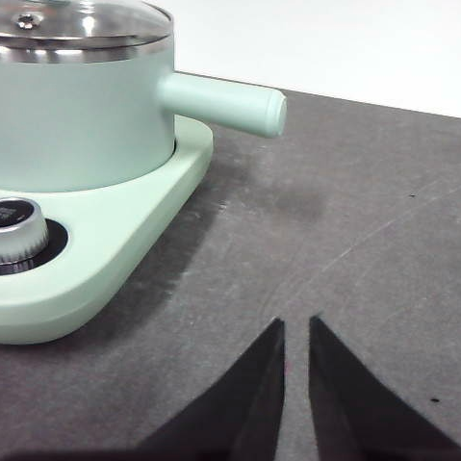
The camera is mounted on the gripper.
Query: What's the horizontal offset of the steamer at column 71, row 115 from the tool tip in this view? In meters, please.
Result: For the steamer at column 71, row 115: 0.130 m left.
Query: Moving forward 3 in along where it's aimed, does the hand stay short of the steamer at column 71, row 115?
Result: yes
